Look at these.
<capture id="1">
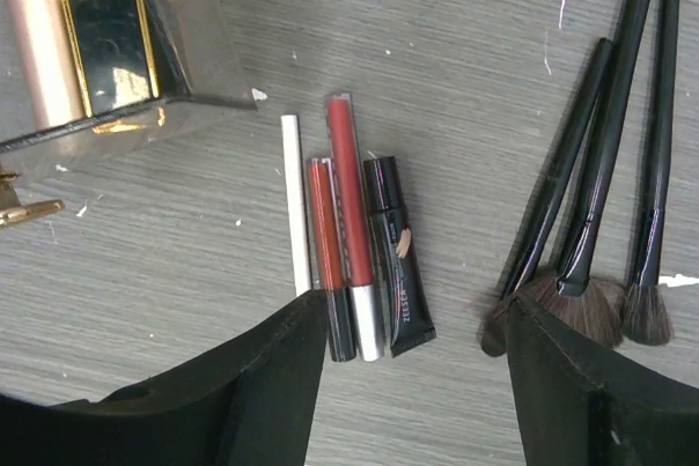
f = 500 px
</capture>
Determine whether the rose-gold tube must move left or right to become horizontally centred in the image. Right
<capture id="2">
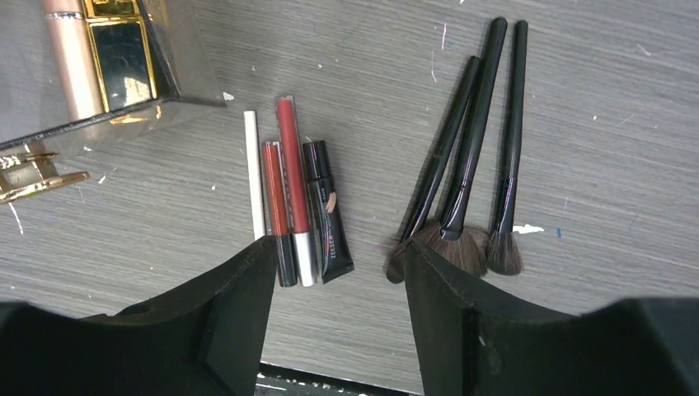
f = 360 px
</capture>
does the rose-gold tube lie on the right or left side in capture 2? Left
